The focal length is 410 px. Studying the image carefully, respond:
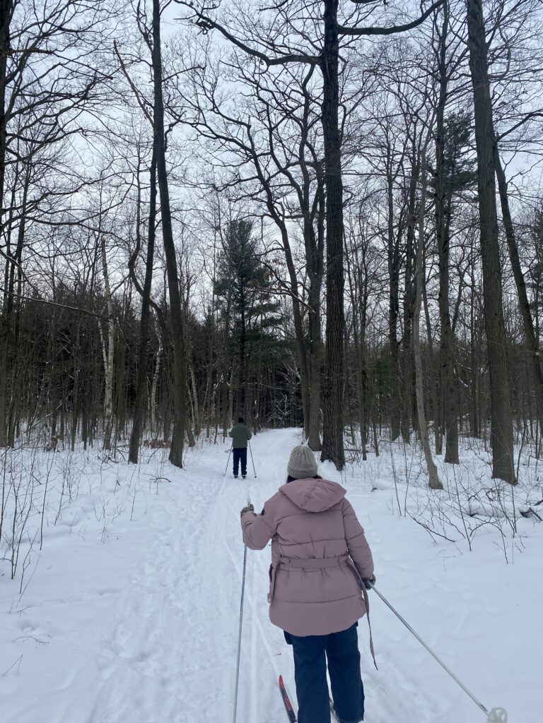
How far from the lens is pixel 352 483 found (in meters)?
9.72

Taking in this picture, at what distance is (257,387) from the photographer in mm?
40594

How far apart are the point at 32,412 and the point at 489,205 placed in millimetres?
20629

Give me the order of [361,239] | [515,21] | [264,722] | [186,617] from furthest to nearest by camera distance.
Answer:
[361,239] → [515,21] → [186,617] → [264,722]

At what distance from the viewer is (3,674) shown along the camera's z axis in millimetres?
2775

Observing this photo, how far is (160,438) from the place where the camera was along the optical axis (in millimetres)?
23172

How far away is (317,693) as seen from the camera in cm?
248

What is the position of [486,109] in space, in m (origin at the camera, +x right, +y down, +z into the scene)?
(4.78, -5.63, 9.18)

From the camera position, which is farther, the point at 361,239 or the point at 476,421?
the point at 476,421

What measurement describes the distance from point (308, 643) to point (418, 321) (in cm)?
680

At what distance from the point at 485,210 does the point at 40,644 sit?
34.2 ft

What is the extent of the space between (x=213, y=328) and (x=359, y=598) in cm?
2469

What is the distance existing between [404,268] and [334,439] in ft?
34.1

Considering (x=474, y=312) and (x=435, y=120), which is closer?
(x=435, y=120)

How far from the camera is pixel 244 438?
12.1 metres

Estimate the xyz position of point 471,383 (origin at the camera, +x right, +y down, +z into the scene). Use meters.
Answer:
(11.13, 1.20, 22.89)

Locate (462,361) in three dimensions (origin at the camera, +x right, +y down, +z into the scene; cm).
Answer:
(1218, -2, 2634)

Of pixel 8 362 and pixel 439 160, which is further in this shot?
pixel 8 362

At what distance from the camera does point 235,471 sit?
12.2 metres

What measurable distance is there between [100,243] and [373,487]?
306 inches

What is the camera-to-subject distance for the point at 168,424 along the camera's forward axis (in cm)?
2017

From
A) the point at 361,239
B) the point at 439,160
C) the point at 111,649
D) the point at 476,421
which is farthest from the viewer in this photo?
the point at 476,421

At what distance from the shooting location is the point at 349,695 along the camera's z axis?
2633mm
